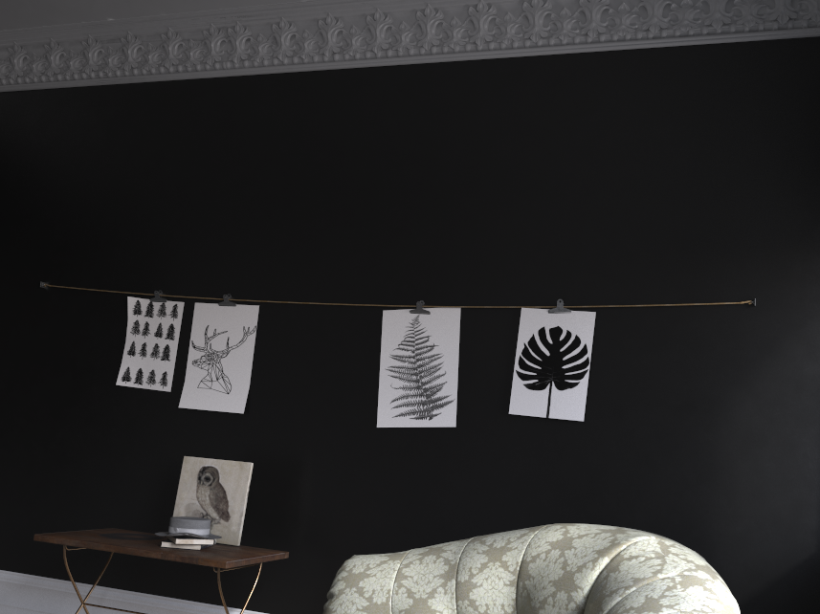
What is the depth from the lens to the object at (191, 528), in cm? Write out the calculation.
Edge pixels: (157, 534), (218, 536)
Actual size parallel to the image plane: about 31.0 cm
Apparent size = sqrt((218 - 157)^2 + (536 - 534)^2) = 61 px
Focal length: about 850 px
Distance = focal length * actual size / apparent size = 850 * 31.0 / 61 = 432.0 cm
